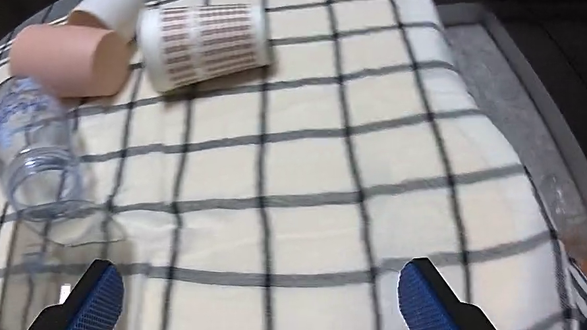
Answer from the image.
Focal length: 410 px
**Question:** Which side of the pink cup @ (73,60) is the inner side, facing the white cup @ (186,43), in the image, left or right?
**Answer:** right

**Question:** Seen from the camera, does reaching the pink cup @ (73,60) from its right put the hand between the white cup @ (186,43) and the pink cup @ (73,60)?
**Answer:** yes

